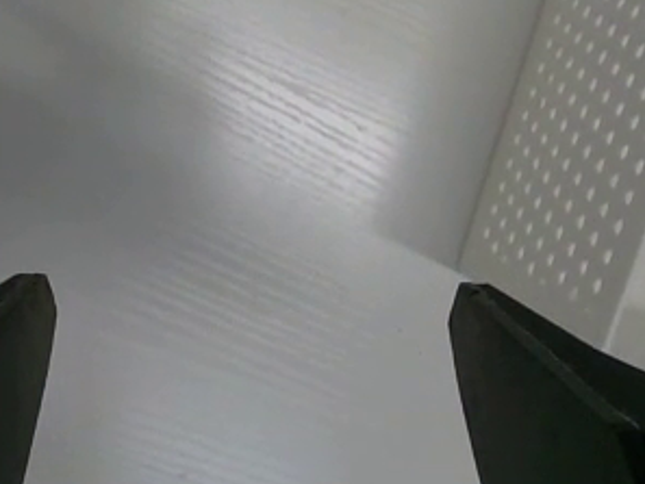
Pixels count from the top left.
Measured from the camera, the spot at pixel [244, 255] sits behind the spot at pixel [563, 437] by 0.219 metres.
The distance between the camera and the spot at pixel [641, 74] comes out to 0.259 metres.
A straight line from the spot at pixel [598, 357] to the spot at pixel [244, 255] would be 0.219 metres long.
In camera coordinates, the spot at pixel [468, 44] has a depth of 0.319 metres.
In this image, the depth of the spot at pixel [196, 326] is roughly 0.321 metres.
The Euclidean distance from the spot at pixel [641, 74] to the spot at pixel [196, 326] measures 0.175 metres.
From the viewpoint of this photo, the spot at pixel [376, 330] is 0.339 metres away.
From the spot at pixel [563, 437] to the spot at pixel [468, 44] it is 0.242 metres.
